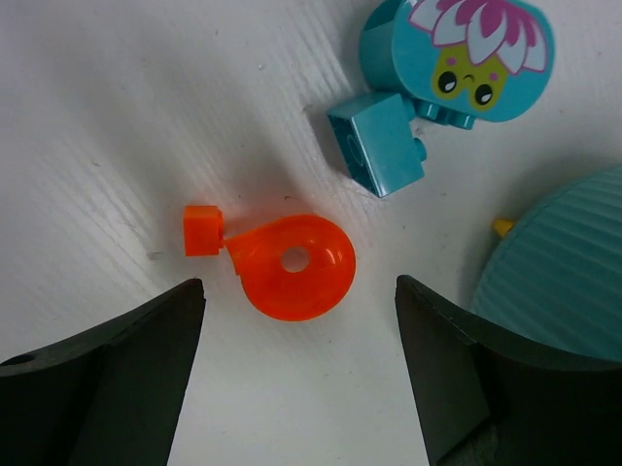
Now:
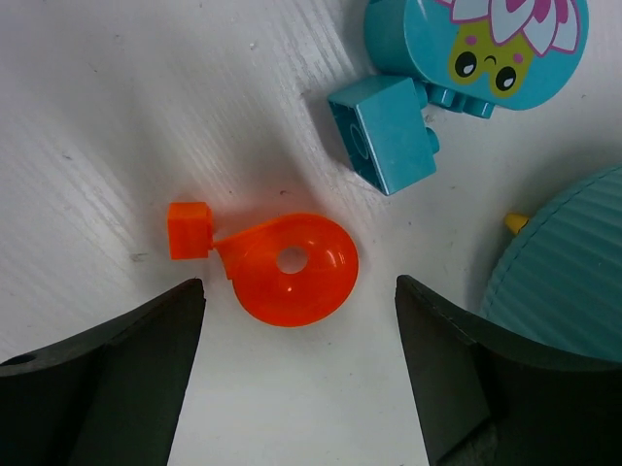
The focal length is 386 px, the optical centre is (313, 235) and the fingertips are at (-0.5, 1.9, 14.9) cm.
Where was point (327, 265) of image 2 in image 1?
[327, 264]
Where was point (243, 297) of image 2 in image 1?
[250, 293]
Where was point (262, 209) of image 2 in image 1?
[268, 211]
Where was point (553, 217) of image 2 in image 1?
[536, 220]
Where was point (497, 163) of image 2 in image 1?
[481, 171]
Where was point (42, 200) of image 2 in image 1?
[72, 202]
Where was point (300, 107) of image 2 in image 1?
[303, 120]
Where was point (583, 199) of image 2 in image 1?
[563, 203]
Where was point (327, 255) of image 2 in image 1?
[327, 254]
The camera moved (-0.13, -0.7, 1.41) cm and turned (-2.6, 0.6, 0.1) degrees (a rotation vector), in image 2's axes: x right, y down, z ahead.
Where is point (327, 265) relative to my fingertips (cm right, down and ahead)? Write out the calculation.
In image 1: (327, 264)
Lens distortion: small
Without the rotation = (327, 264) rotated by (2.6, -0.6, -0.1) degrees = (323, 246)
Shift in y = 246 - 265 = -19 px
Pixels from centre = 246 - 235 = 11 px
Depth = (focal length · move down - pixels from centre · move ahead) / shift = (386 · (-0.7) - 11 · 1.41) / (-19) = (-270.2 - 15.51) / (-19) = -285.71 / (-19) = 15.0 cm
Right of the camera = (x - centre x) · depth / focal length = (327 - 313) · 15.0 / 386 = 0.5 cm
Down from the camera = (y - centre y) · depth / focal length = (265 - 235) · 15.0 / 386 = 1.2 cm
Offset = (right, down, depth) - fingertips = (0.5, 1.2, 15.0) - (-0.5, 1.9, 14.9) = (1.0, -0.7, 0.1) cm
If I closed now, would that point be between the fingertips? maybe
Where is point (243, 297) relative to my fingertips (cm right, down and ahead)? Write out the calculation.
In image 1: (250, 293)
Lens distortion: small
Without the rotation = (250, 293) rotated by (2.6, -0.6, -0.1) degrees = (246, 275)
Shift in y = 275 - 297 = -22 px
Pixels from centre = 275 - 235 = 40 px
Depth = (focal length · move down - pixels from centre · move ahead) / shift = (386 · (-0.7) - 40 · 1.41) / (-22) = (-270.2 - 56.4) / (-22) = -326.6 / (-22) = 14.8 cm
Right of the camera = (x - centre x) · depth / focal length = (243 - 313) · 14.8 / 386 = -2.7 cm
Down from the camera = (y - centre y) · depth / focal length = (297 - 235) · 14.8 / 386 = 2.4 cm
Offset = (right, down, depth) - fingertips = (-2.7, 2.4, 14.8) - (-0.5, 1.9, 14.9) = (-2.2, 0.5, -0.1) cm
If I closed now, would that point be between the fingertips? maybe
